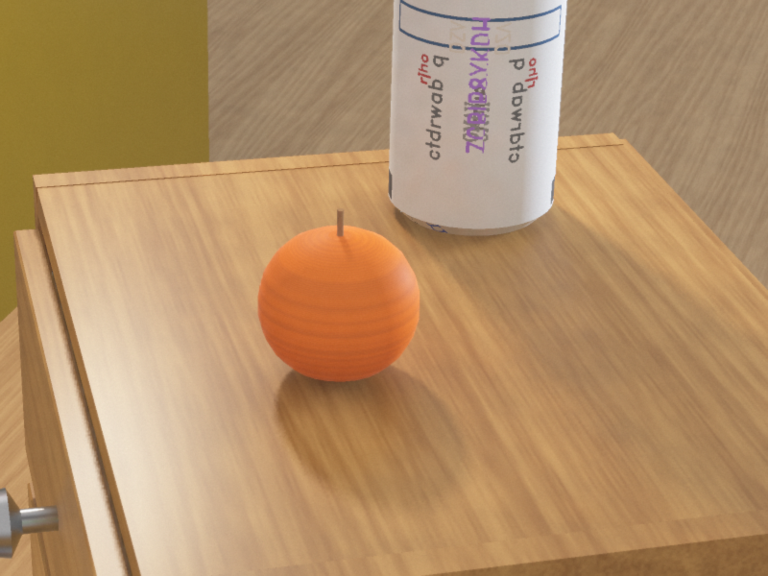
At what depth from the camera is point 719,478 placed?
727 millimetres

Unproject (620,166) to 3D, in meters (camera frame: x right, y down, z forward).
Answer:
(0.109, -0.056, 0.977)

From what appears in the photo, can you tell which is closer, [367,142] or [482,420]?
[482,420]

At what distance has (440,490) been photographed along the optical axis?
715mm

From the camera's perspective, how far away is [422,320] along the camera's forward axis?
0.830 metres

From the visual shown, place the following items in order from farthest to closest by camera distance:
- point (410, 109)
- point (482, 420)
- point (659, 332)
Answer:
point (410, 109), point (659, 332), point (482, 420)

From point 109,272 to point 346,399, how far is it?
0.466 ft

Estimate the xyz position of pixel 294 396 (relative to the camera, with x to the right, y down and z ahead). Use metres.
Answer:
(-0.033, 0.039, 0.772)

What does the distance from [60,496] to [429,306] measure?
0.163 m

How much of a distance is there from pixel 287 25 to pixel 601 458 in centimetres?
367.1

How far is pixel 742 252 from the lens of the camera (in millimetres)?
3399

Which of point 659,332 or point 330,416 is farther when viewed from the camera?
point 659,332

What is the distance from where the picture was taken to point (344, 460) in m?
0.731

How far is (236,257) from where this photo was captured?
877mm

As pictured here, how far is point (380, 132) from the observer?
12.565 feet

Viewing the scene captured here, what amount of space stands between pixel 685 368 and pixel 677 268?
0.089 meters

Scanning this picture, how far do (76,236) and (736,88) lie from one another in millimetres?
3310

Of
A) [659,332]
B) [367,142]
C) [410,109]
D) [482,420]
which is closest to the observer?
[482,420]

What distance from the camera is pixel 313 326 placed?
2.466 ft

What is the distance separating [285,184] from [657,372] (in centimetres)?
22.5

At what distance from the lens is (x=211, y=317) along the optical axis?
32.57 inches

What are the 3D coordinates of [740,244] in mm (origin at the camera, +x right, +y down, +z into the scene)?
(579, -71, 3429)
